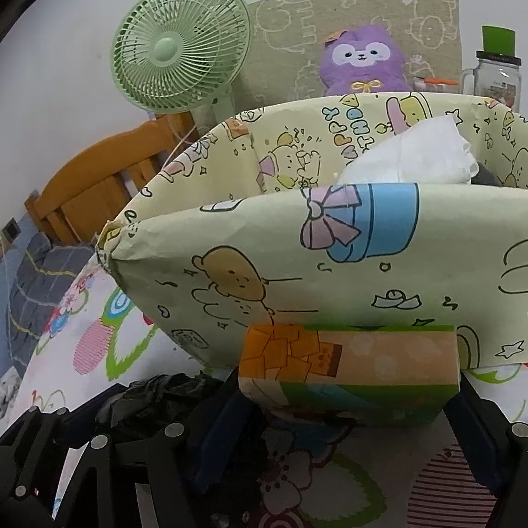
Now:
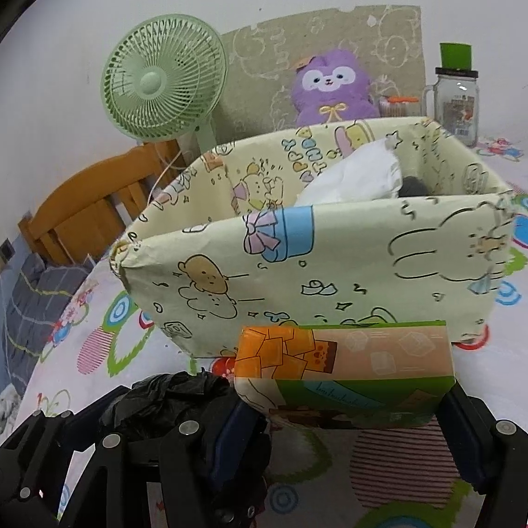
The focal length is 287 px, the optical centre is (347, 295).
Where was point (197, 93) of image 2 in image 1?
[217, 61]
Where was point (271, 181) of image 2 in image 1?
[306, 155]
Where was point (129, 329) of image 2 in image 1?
[131, 323]
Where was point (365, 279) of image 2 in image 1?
[458, 291]
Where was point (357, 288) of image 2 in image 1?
[447, 302]
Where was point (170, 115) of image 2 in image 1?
[186, 84]
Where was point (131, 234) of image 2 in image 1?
[129, 213]
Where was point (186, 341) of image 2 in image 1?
[201, 351]
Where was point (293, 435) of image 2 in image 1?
[337, 472]
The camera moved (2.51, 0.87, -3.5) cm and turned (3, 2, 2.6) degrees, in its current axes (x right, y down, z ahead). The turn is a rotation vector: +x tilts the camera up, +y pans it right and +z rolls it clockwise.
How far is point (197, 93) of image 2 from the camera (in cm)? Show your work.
In image 1: (217, 61)
Lens distortion: too large to triangulate
Depth ≈ 29.3 cm
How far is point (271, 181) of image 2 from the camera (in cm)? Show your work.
In image 1: (306, 155)
Lens distortion: too large to triangulate
Depth ≈ 22.9 cm
